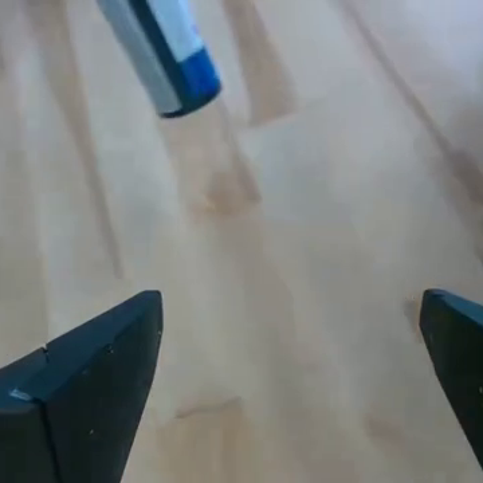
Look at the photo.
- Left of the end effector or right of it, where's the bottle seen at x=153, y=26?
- For alignment with the bottle seen at x=153, y=26, the direction of travel is left.
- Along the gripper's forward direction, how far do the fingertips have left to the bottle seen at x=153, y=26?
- The fingertips would draw level with the bottle seen at x=153, y=26 after a forward move of 11.1 cm.
